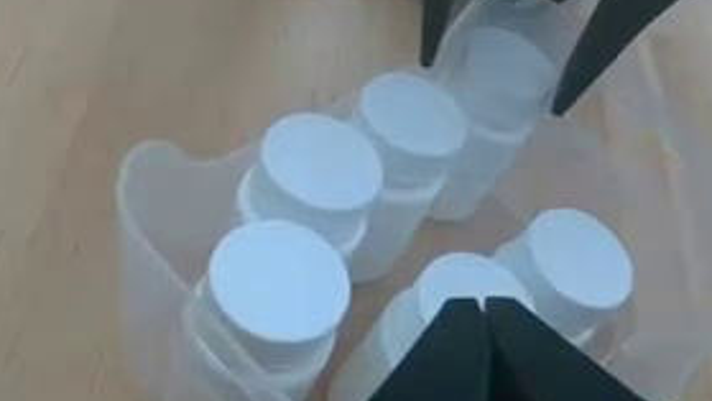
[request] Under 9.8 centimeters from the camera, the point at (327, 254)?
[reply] No
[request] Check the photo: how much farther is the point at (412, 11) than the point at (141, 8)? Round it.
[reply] 7 centimeters
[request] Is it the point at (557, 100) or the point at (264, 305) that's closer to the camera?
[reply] The point at (264, 305)
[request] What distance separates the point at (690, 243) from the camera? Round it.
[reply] 39 centimeters
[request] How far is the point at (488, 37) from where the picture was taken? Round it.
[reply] 30 centimeters
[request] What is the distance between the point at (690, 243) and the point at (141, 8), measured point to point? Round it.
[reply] 27 centimeters
